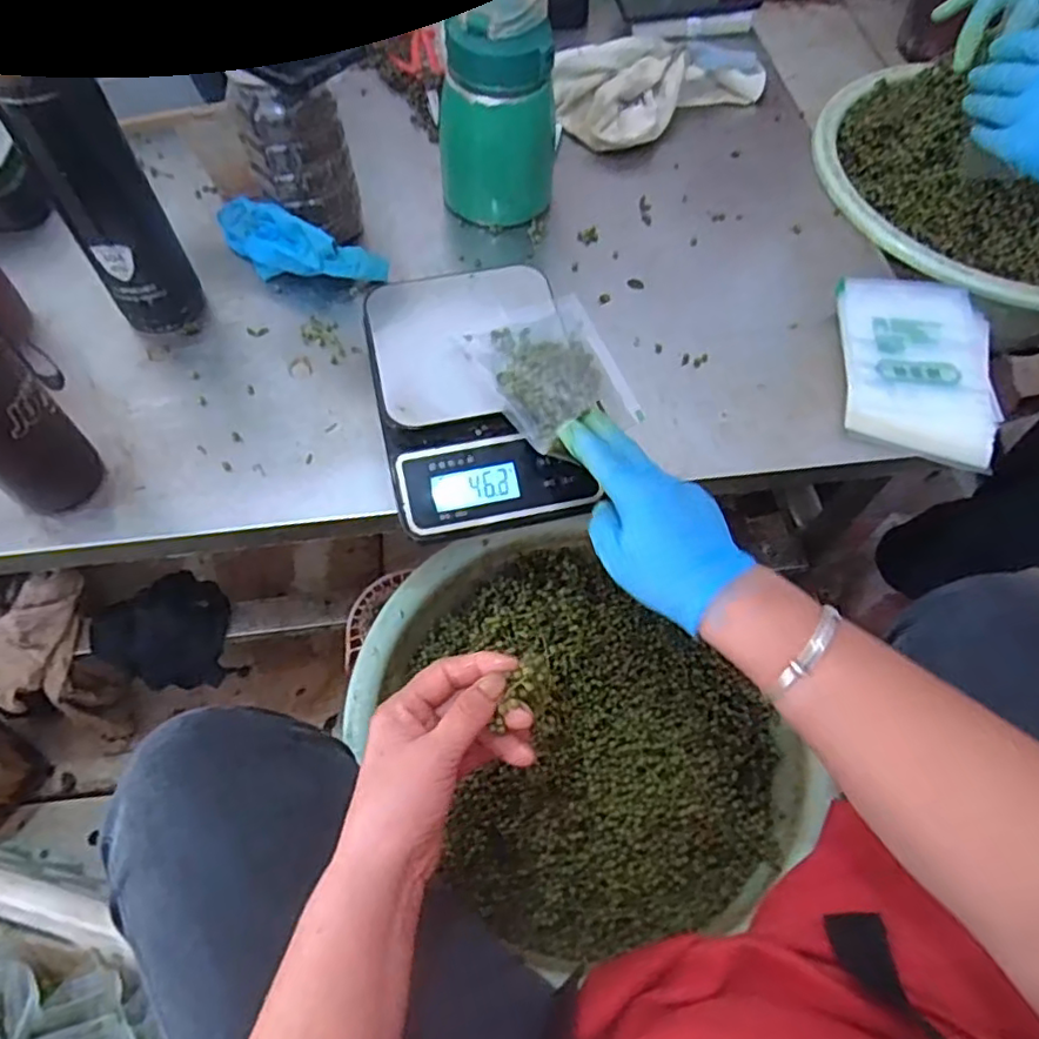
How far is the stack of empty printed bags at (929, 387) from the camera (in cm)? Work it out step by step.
Edges: (919, 281), (919, 457)
True size ~ 14.4 cm
Size in the image = 457 - 281 = 176 px
Focal length ~ 690 px
Depth = focal length * true size / size in the image = 690 * 14.4 / 176 = 56.5 cm
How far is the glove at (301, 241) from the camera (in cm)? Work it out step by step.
Edges: (223, 204), (381, 283)
True size ~ 15.5 cm
Size in the image = sqrt((381 - 223)**2 + (283 - 204)**2) = 177 px
Depth = focal length * true size / size in the image = 690 * 15.5 / 177 = 60.4 cm
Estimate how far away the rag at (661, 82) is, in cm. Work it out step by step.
Edges: (555, 112), (765, 69)
True size ~ 23.1 cm
Size in the image = sqrt((765 - 555)**2 + (112 - 69)**2) = 214 px
Depth = focal length * true size / size in the image = 690 * 23.1 / 214 = 74.5 cm
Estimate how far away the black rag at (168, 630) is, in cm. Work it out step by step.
Edges: (89, 629), (228, 629)
True size ~ 14.4 cm
Size in the image = 228 - 89 = 139 px
Depth = focal length * true size / size in the image = 690 * 14.4 / 139 = 71.5 cm
